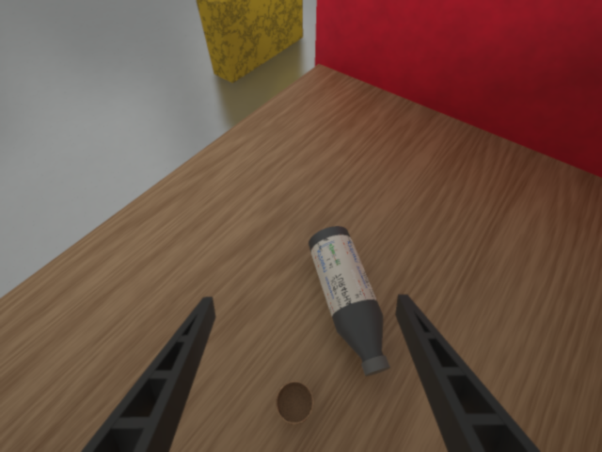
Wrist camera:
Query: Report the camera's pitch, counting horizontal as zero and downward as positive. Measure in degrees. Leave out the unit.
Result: 56
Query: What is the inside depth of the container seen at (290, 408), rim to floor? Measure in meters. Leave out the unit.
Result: 0.022
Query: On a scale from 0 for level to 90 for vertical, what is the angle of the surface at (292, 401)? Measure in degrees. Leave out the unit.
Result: 0
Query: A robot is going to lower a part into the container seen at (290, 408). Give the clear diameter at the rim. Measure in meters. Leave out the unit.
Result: 0.039
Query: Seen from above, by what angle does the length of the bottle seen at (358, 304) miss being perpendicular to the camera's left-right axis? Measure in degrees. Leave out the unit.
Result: 14
